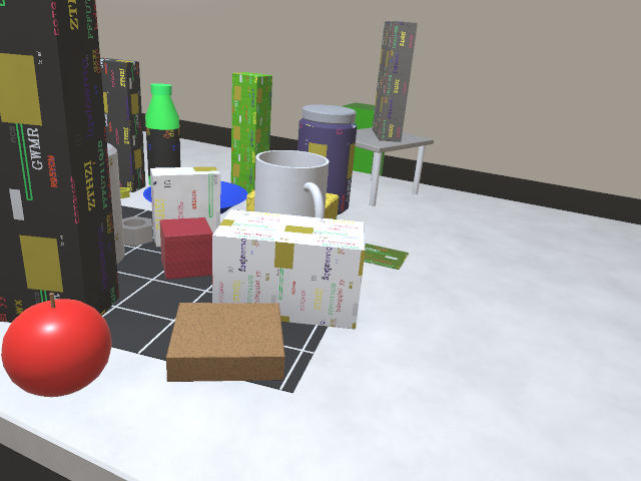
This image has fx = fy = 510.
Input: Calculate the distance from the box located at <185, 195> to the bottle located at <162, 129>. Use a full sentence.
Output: Measured in 3D, the distance from the box located at <185, 195> to the bottle located at <162, 129> is 0.231 m.
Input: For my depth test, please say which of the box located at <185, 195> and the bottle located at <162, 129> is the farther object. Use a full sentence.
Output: Out of the box located at <185, 195> and the bottle located at <162, 129>, the one further from the camera is the bottle.
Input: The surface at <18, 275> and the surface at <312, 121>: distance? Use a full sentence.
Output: The surface at <18, 275> and the surface at <312, 121> are 0.410 m apart.
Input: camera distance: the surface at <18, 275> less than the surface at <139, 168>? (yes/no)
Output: yes
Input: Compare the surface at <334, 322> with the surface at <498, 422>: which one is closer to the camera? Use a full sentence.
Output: For the surface at <334, 322> versus the surface at <498, 422>, closer to the camera is the surface at <498, 422>.
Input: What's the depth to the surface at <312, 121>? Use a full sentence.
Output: From the lens, the surface at <312, 121> is about 0.692 m away.
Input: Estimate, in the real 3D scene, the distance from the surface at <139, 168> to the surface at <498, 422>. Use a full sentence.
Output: The 3D distance between the surface at <139, 168> and the surface at <498, 422> comes to 0.616 m.
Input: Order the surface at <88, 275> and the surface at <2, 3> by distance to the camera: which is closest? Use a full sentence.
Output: Checking the surface at <88, 275> against the surface at <2, 3>, the one with less depth is the surface at <2, 3>.
